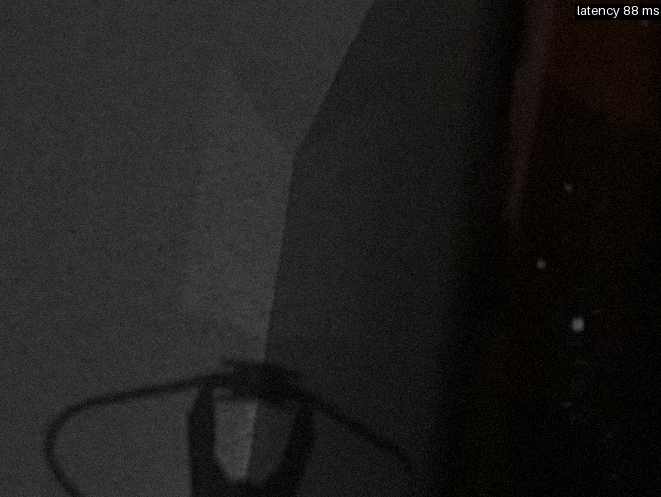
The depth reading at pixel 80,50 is 59.8 centimetres.
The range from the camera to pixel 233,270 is 56.6 centimetres.
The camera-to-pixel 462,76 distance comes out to 23.6 centimetres.
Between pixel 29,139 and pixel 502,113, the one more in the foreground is pixel 502,113.
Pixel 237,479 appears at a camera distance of 53.6 centimetres.
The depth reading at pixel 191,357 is 55.3 centimetres.
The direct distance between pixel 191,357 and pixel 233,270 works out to 5.9 centimetres.
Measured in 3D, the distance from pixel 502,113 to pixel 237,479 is 37.5 centimetres.
